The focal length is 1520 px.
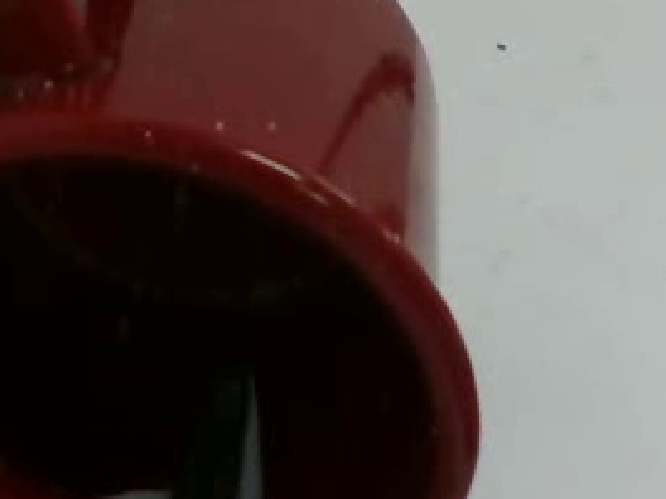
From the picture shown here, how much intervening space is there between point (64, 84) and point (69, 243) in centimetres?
9.7

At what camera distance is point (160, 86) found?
0.20m

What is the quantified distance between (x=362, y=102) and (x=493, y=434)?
153mm

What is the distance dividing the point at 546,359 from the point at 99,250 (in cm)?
13.1

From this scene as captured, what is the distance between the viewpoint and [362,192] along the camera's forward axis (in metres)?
0.19

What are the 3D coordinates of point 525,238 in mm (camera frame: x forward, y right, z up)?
(408, 52, 3)

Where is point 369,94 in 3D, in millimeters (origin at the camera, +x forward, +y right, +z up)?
(221, 5, 23)

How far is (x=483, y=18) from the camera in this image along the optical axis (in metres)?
0.48

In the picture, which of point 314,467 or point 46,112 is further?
point 314,467

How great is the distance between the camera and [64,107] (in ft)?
0.62

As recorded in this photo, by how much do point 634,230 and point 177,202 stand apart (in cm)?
17.7

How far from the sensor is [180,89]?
0.20 meters

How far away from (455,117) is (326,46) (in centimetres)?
21.9

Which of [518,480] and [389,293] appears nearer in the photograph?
[389,293]

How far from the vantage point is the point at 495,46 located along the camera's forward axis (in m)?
0.47

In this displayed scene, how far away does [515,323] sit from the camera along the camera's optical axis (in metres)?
0.38

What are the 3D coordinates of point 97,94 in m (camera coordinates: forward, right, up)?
(0.192, -0.030, 0.020)

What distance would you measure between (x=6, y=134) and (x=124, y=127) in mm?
14

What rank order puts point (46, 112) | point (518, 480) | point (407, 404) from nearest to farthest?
point (46, 112), point (407, 404), point (518, 480)

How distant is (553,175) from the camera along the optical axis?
431 millimetres

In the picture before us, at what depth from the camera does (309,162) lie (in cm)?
19.1

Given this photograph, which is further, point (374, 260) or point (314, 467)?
point (314, 467)

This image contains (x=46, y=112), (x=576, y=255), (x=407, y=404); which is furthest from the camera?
(x=576, y=255)
